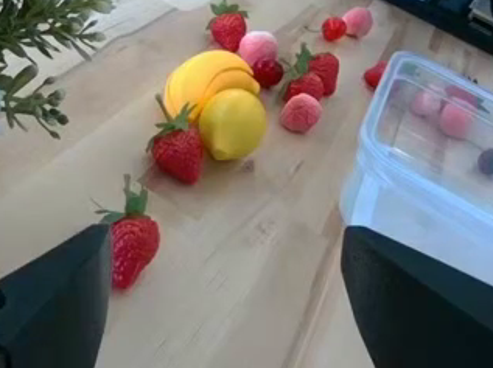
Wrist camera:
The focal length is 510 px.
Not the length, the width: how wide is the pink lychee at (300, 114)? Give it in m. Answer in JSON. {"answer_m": 0.026}
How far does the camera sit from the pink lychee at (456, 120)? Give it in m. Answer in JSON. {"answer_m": 0.374}
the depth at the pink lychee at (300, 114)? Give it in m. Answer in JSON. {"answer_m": 0.343}
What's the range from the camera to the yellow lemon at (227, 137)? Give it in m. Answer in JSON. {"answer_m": 0.305}
